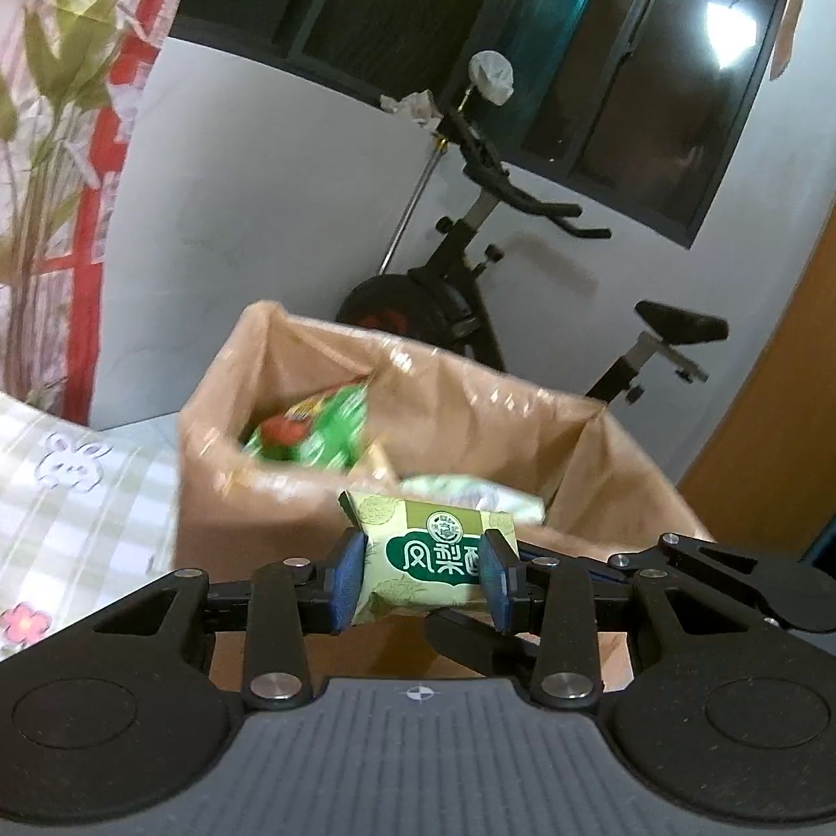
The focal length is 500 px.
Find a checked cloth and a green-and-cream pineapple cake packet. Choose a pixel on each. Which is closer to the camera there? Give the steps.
Checked cloth: pixel (1, 506), depth: about 31.2 cm
Green-and-cream pineapple cake packet: pixel (431, 546), depth: about 13.9 cm
Depths: 13.9 < 31.2
Answer: green-and-cream pineapple cake packet
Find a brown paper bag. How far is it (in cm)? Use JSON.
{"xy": [312, 506], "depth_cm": 17.7}
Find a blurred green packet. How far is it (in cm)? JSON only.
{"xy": [312, 433], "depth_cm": 27.7}
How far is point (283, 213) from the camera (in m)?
1.201
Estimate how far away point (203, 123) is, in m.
0.859
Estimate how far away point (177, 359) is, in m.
1.187
